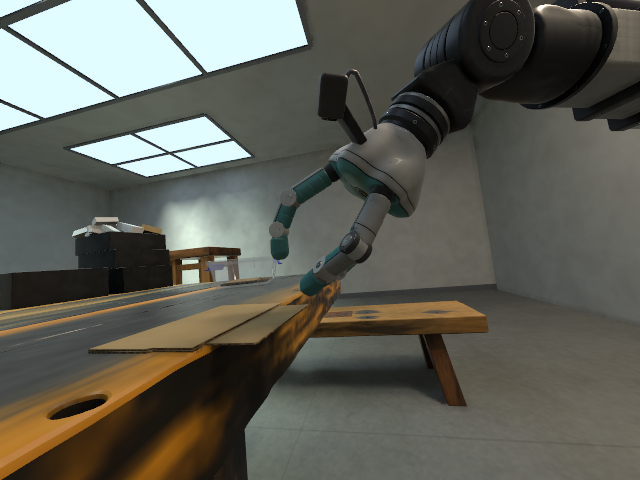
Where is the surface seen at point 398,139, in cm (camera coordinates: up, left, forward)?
(8.2, -6.4, 18.9)

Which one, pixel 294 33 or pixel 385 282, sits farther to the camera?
pixel 385 282

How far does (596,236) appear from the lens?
222.4 cm

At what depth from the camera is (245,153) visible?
4731 mm

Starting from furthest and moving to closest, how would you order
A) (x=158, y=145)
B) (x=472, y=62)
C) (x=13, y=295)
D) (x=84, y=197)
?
(x=84, y=197), (x=158, y=145), (x=13, y=295), (x=472, y=62)

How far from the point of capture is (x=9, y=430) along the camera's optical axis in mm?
86

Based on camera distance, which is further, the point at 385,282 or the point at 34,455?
the point at 385,282

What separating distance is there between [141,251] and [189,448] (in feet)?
3.304

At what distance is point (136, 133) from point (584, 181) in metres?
5.836

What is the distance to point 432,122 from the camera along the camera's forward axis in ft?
0.633

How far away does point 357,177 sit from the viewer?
0.192 meters

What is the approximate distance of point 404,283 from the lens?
14.459 feet

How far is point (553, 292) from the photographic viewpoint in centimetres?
282.7

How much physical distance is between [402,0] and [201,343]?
313.3 centimetres

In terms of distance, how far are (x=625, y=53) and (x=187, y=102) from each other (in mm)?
3999

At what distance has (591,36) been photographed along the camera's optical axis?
19.4cm

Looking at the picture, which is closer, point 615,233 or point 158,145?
point 615,233

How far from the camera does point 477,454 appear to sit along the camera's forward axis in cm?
89.8

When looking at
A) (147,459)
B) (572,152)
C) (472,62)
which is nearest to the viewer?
(147,459)

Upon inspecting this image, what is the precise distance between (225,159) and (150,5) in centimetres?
298.7

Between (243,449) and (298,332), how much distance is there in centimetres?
57.7

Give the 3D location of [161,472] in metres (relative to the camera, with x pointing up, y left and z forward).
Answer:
(-0.119, 0.081, 0.119)

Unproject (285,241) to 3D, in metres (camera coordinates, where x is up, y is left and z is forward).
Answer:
(-0.002, 0.035, 0.233)
